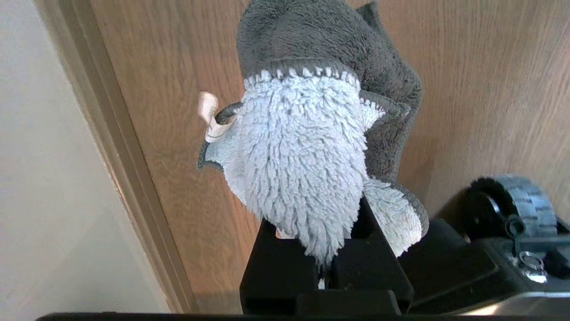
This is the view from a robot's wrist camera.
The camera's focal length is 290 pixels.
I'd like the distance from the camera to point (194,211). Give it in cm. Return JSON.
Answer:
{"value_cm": 55.7}
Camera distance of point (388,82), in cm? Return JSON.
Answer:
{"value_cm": 13.7}
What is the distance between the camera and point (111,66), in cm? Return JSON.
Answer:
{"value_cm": 41.1}
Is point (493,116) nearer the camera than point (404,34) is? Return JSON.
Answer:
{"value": false}
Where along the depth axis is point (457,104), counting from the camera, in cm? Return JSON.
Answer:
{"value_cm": 44.6}
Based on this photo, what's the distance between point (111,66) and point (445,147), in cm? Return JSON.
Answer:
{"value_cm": 53.2}
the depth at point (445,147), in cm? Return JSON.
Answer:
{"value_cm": 48.5}
